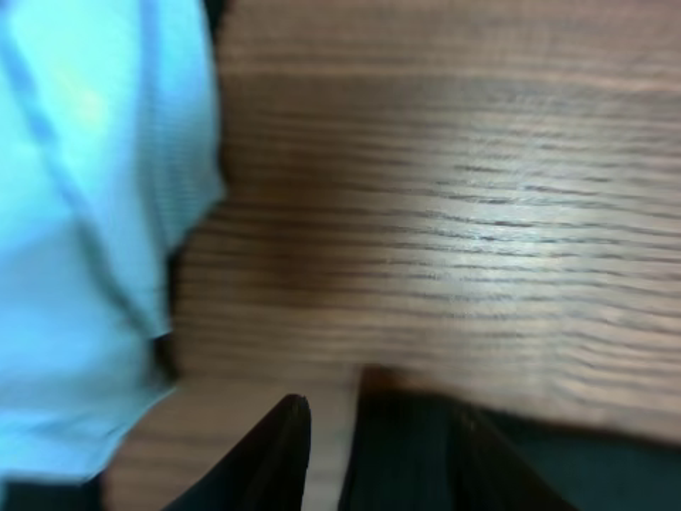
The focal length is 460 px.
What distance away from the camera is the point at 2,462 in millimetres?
128

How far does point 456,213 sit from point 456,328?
0.106ft

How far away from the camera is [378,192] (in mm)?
127

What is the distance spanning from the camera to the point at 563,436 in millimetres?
126

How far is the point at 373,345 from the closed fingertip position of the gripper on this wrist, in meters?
0.037

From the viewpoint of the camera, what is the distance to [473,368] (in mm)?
128

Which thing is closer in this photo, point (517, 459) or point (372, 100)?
point (517, 459)

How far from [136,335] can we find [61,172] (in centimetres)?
4.4

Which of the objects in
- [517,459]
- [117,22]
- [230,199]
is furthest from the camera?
[230,199]

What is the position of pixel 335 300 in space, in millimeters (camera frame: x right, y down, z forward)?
(-1, 13, 131)

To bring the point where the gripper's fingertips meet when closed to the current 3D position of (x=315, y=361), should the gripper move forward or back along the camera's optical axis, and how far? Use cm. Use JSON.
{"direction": "forward", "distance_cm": 3.8}

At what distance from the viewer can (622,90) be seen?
11.7 centimetres

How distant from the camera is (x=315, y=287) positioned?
0.131 m

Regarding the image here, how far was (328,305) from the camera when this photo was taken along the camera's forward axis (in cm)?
13.1

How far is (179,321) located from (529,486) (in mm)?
106

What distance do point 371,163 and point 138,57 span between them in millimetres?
61

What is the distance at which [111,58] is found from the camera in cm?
11.1

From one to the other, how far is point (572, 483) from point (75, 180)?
155 millimetres

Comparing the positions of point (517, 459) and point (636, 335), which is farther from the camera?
point (636, 335)

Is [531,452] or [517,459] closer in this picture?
[517,459]

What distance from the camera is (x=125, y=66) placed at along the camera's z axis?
11.1 centimetres

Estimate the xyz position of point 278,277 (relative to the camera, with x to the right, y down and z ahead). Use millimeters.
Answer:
(-17, 6, 133)

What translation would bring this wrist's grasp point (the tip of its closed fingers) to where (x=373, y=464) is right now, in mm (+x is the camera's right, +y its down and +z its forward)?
(2, 27, 39)

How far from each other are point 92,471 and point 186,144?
0.096 metres

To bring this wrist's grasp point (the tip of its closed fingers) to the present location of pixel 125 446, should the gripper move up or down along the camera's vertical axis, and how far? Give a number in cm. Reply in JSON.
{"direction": "down", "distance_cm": 2.3}

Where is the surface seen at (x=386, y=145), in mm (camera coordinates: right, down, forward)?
(13, -30, 126)

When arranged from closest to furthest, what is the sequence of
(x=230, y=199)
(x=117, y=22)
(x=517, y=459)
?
(x=517, y=459) → (x=117, y=22) → (x=230, y=199)
